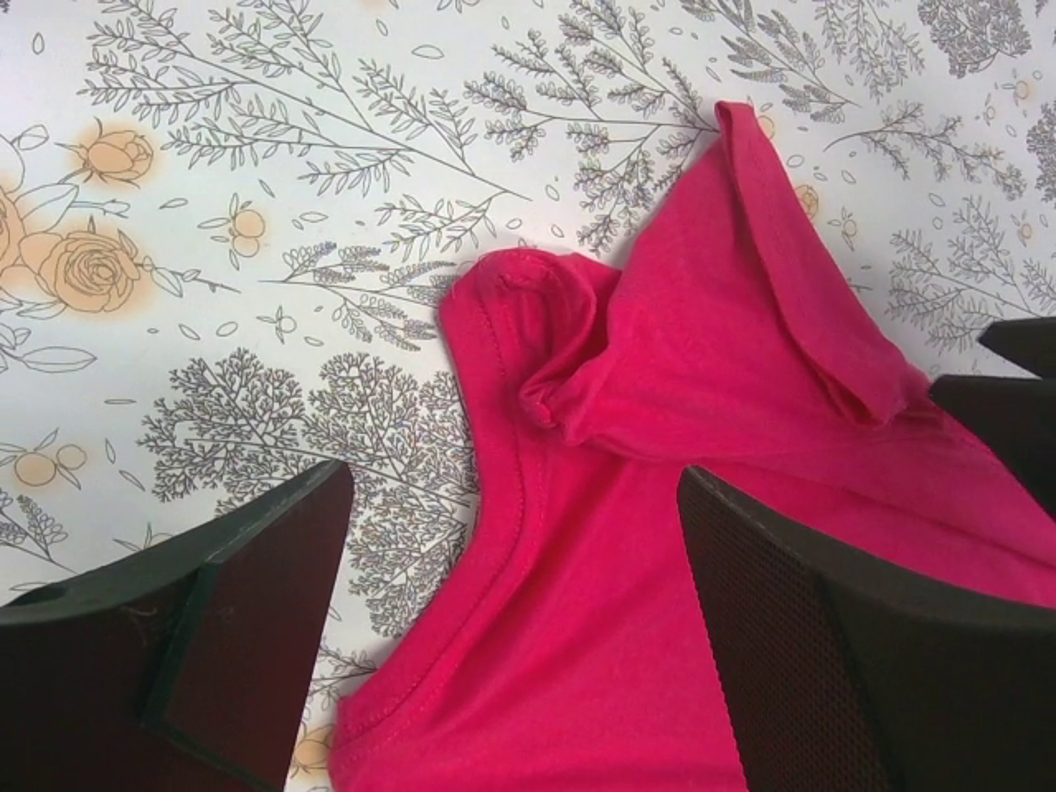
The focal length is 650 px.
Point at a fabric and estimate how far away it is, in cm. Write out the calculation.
Location: (555, 669)
Endpoints: (339, 711), (894, 348)
Span in the image = √((894 - 339)² + (711 - 348)²) = 663 px
True span ≈ 27.5 cm
Depth = focal length · true span / span in the image = 650 · 27.5 / 663 = 27.0 cm
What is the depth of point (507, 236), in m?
0.25
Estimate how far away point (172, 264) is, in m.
0.22
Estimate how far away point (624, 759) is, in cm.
27.7
